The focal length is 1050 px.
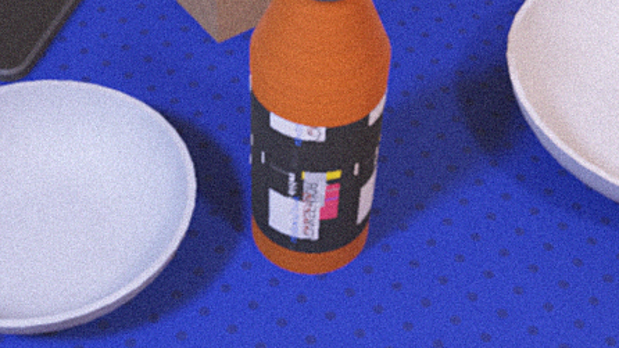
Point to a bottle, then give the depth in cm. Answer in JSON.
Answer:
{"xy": [317, 100], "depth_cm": 37.0}

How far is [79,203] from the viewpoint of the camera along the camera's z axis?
465 mm

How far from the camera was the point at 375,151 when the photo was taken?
16.23 inches

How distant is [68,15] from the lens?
0.548 meters

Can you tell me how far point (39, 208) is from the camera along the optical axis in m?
0.462

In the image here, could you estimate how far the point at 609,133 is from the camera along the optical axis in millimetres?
505

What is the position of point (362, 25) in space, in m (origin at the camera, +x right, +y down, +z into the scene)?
(0.018, -0.051, 0.363)

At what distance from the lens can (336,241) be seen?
43.5 centimetres

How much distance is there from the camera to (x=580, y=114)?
0.513 meters

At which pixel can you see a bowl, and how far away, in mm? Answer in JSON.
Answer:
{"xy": [32, 207], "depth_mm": 463}

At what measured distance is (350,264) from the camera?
0.454 m
